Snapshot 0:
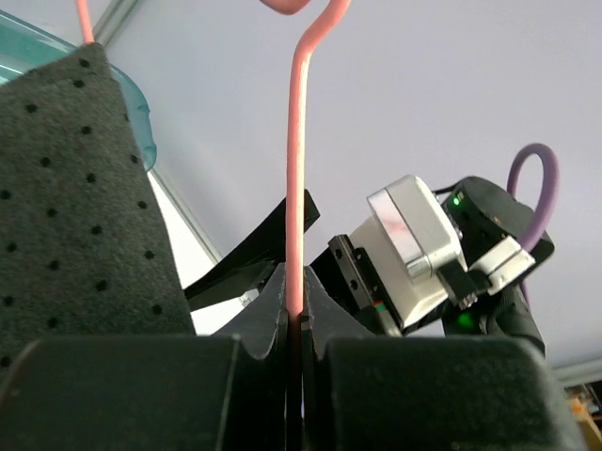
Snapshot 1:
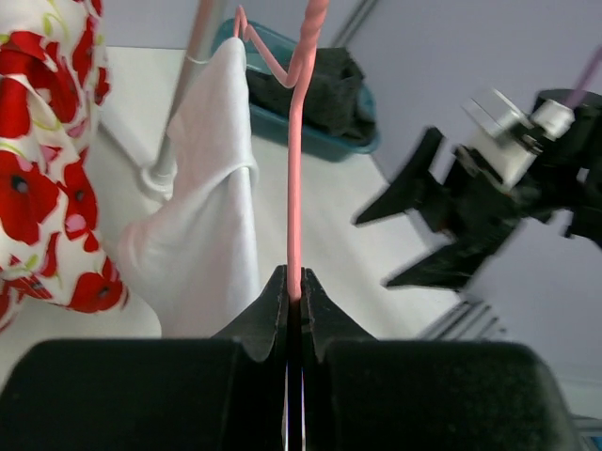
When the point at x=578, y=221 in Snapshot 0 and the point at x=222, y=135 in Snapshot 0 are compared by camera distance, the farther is the point at x=222, y=135 in Snapshot 0.
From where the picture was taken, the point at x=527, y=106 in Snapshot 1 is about 687 millimetres away.
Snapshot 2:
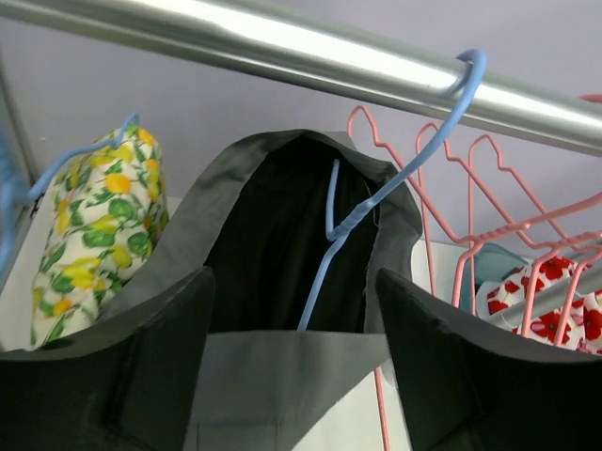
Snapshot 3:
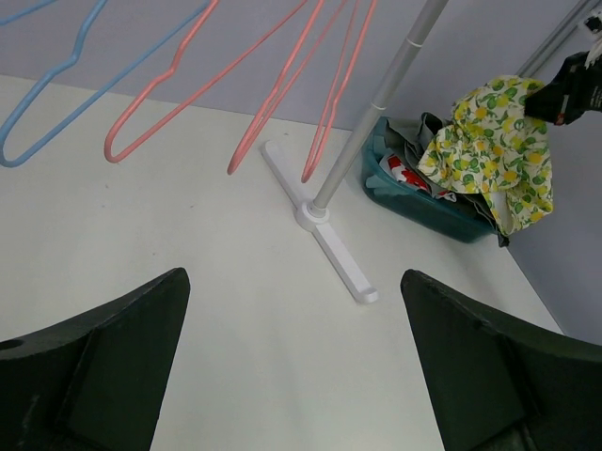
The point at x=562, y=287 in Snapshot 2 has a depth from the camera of 357 millimetres.
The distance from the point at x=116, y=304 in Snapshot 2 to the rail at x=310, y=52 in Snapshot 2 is 202 millimetres.
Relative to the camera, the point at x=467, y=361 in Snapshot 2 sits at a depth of 69 millimetres.
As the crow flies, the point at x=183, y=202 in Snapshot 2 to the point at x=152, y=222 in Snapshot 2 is 29 millimetres.
